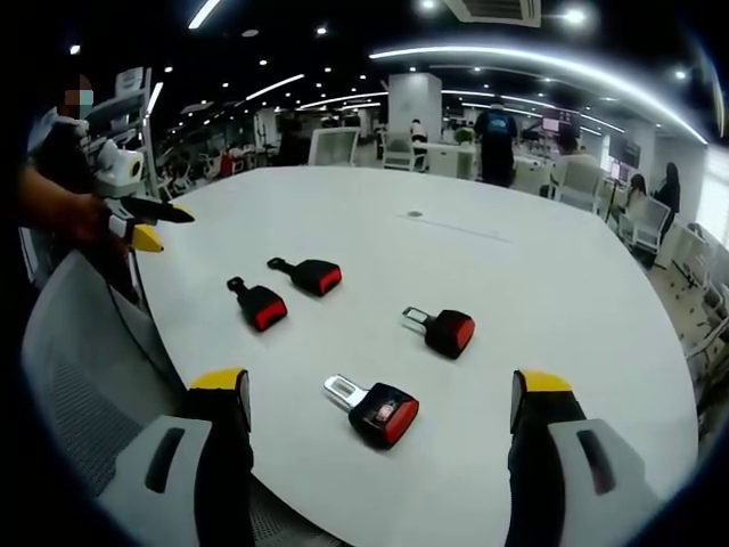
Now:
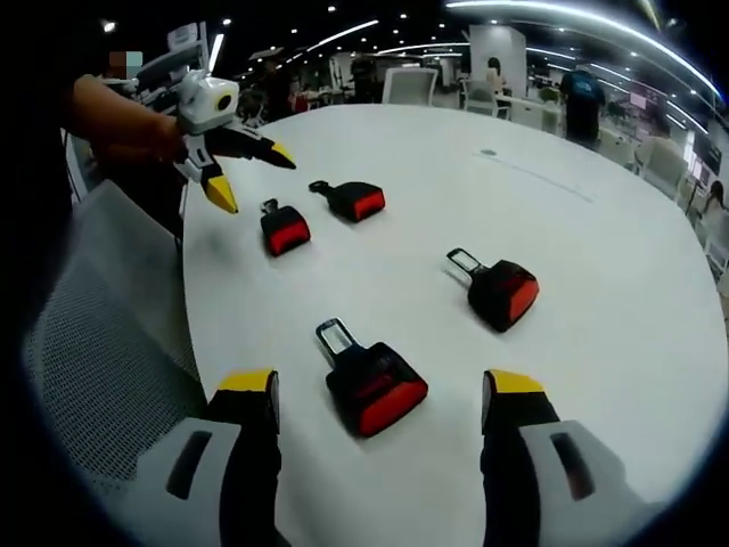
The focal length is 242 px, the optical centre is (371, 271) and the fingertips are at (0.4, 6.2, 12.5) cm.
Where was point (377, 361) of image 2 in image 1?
[383, 394]
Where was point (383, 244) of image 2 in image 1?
[349, 312]
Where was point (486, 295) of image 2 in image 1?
[439, 336]
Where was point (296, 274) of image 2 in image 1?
[284, 344]
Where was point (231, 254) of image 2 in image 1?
[214, 329]
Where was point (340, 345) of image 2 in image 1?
[347, 392]
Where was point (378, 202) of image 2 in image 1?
[337, 277]
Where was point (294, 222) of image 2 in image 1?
[273, 301]
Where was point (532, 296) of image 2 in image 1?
[471, 330]
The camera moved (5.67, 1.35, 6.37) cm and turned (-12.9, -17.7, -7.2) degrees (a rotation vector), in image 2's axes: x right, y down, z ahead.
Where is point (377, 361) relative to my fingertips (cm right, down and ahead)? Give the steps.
Same point in image 1: (383, 394)
Lens distortion: small
Corrected for the turn = (383, 394) rotated by (12.9, 17.7, 7.2) degrees = (445, 341)
Parallax in x = 445 - 377 = 68 px
Pixels from centre = 445 - 371 = 74 px
Depth = (focal length * move right - pixels from centre * move ahead) / parallax = (242 * 5.67 - 74 * 6.37) / 68 = (1372.14 - 471.38) / 68 = 900.76 / 68 = 13.2 cm
Right of the camera ~ 0.3 cm
Down from the camera ~ 5.2 cm
From the fingertips = (right, down, depth) - fingertips = (0.3, 5.2, 13.2) - (0.4, 6.2, 12.5) = (-0.1, -1.0, 0.7) cm
Between the fingers? maybe
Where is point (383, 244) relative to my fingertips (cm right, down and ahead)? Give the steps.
Same point in image 1: (349, 312)
Lens distortion: small
Corrected for the turn = (349, 312) rotated by (12.9, 17.7, 7.2) degrees = (423, 259)
Parallax in x = 423 - 383 = 40 px
Pixels from centre = 423 - 371 = 52 px
Depth = (focal length * move right - pixels from centre * move ahead) / parallax = (242 * 5.67 - 52 * 6.37) / 40 = (1372.14 - 331.24) / 40 = 1040.9 / 40 = 26.0 cm
Right of the camera = (x - centre x) * depth / focal length = (383 - 371) * 26.0 / 242 = 1.3 cm
Down from the camera = (y - centre y) * depth / focal length = (244 - 271) * 26.0 / 242 = -2.9 cm
From the fingertips = (right, down, depth) - fingertips = (1.3, -2.9, 26.0) - (0.4, 6.2, 12.5) = (0.9, -9.1, 13.5) cm
Between the fingers? no
